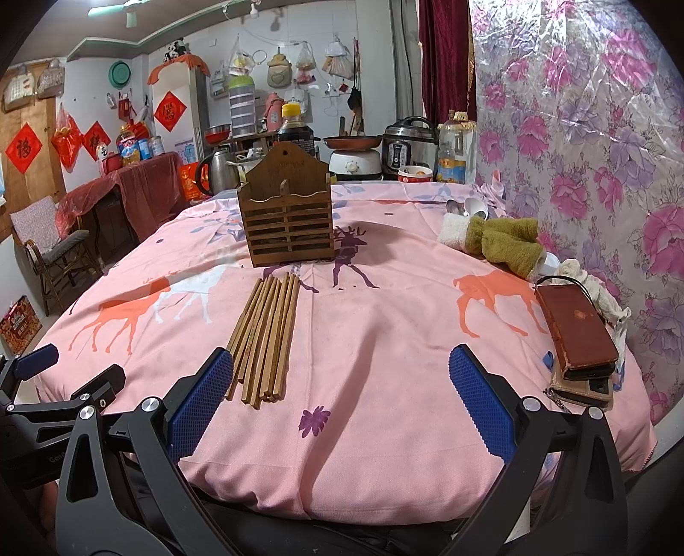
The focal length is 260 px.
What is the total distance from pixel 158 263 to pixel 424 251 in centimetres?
53.4

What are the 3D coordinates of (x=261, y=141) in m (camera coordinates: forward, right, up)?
(2.005, -0.700, 1.144)

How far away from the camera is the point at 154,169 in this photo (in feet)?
5.04

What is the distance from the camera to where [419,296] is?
0.33 meters

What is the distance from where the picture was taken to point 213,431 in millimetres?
182

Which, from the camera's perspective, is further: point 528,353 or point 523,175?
point 523,175

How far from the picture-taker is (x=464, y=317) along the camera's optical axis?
0.29 m

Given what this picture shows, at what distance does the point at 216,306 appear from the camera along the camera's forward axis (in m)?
0.34

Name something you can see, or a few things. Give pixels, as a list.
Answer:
- phone (575, 333)

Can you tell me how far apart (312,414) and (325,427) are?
0.02 metres

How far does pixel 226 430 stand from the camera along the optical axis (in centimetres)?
18.5

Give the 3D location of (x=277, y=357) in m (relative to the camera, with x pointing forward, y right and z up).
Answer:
(0.262, -0.069, -0.089)

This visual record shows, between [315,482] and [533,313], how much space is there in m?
0.32

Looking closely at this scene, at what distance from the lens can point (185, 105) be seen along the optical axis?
1808 millimetres

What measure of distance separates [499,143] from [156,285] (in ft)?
2.92

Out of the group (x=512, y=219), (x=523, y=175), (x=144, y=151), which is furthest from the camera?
(x=144, y=151)

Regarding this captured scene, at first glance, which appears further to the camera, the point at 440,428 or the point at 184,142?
the point at 184,142

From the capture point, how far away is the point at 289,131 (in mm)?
397
